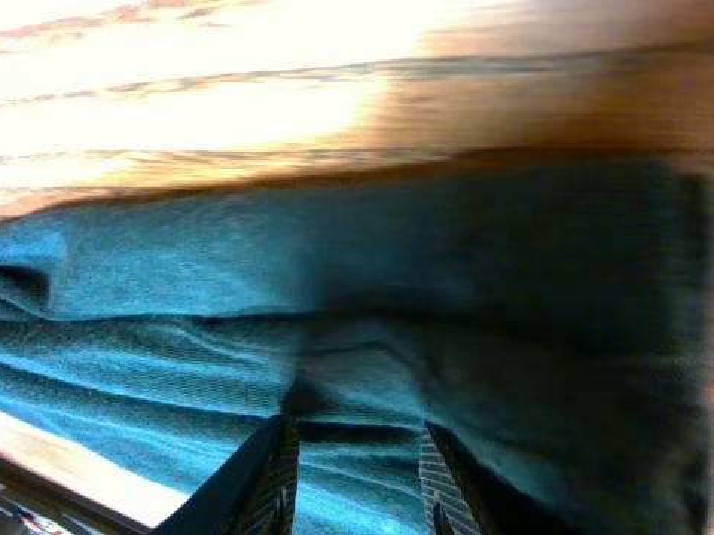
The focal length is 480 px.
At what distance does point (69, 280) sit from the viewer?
4.08 inches

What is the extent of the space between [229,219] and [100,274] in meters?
0.039

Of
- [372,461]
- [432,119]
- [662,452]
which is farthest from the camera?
[372,461]

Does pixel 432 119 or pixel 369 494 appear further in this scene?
pixel 369 494

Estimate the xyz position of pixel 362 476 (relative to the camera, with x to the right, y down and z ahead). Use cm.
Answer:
(0.1, 5.3, 12.2)

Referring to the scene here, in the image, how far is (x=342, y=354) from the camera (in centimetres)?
8.7

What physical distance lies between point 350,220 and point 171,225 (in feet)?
0.112

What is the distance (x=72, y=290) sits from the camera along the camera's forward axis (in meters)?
0.105

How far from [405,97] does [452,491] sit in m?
0.059

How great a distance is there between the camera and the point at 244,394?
0.111 metres

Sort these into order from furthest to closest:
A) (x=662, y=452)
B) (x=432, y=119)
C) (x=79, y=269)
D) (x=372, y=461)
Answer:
(x=372, y=461)
(x=79, y=269)
(x=662, y=452)
(x=432, y=119)

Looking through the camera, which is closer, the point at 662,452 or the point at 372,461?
the point at 662,452

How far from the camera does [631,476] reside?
0.080 m

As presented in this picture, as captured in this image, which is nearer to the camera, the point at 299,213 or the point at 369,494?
the point at 299,213

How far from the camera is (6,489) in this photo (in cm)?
48.8

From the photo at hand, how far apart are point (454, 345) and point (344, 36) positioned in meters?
0.048

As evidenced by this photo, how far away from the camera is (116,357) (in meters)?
0.117

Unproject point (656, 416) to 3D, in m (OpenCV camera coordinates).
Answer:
(0.045, 0.022, 0.071)

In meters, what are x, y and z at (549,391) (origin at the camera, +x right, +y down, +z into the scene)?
(0.030, 0.019, 0.075)

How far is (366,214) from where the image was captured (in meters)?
0.066

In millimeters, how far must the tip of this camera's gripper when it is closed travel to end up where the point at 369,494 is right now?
42

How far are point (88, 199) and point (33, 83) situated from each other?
0.93 inches

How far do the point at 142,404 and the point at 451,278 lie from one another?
0.117 meters

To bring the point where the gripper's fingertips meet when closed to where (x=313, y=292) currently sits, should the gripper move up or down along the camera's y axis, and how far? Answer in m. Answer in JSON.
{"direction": "up", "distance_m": 0.030}

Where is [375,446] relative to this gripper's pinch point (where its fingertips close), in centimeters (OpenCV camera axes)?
(0.4, 0.5, 1.2)

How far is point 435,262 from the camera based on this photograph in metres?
0.067

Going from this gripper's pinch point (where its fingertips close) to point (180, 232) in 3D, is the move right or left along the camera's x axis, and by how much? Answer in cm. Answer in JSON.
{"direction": "left", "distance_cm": 3.0}
